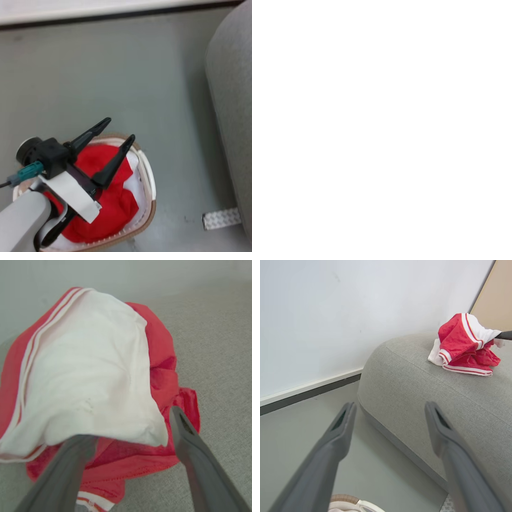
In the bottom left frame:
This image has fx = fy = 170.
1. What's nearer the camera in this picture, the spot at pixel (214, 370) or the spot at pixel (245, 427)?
spot at pixel (245, 427)
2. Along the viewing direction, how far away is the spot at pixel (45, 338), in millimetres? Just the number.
106
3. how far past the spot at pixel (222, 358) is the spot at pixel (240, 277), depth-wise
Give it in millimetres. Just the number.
408
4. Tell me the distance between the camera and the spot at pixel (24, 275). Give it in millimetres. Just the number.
400
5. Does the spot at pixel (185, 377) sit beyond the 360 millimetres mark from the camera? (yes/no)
no
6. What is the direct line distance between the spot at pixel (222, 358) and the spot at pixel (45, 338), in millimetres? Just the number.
200
